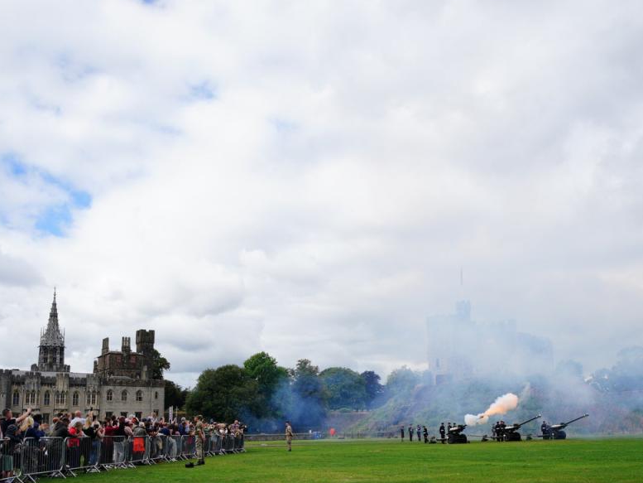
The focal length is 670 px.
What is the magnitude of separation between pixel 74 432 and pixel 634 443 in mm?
31080

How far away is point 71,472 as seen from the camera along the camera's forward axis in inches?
858

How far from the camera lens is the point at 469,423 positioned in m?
68.4

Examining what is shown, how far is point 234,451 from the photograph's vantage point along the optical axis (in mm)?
41304

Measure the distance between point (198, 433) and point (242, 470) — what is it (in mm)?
6085

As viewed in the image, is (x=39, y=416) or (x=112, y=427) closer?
(x=39, y=416)

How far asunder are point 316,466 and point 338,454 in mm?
10532

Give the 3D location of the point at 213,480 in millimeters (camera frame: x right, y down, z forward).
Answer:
(-3106, 6924, 19473)

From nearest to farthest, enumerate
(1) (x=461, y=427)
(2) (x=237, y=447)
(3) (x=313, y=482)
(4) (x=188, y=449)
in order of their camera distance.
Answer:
1. (3) (x=313, y=482)
2. (4) (x=188, y=449)
3. (2) (x=237, y=447)
4. (1) (x=461, y=427)

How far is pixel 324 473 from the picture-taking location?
21593 millimetres

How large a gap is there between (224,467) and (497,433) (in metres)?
31.0

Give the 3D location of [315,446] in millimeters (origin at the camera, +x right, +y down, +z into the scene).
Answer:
(-438, 15841, 51890)

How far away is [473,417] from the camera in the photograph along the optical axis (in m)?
70.3

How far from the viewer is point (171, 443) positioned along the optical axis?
31552mm

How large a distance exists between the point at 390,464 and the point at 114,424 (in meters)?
11.3

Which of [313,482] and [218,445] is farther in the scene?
[218,445]

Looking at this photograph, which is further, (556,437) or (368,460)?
(556,437)

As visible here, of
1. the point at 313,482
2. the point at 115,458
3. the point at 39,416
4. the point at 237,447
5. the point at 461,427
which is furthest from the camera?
the point at 461,427

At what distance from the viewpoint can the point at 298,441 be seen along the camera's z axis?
76.4 m

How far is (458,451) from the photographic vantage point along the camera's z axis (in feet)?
116

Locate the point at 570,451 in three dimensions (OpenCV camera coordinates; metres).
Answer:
(11.87, 9.99, 31.53)

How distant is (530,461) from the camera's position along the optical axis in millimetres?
25500

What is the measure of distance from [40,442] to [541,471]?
49.6 ft
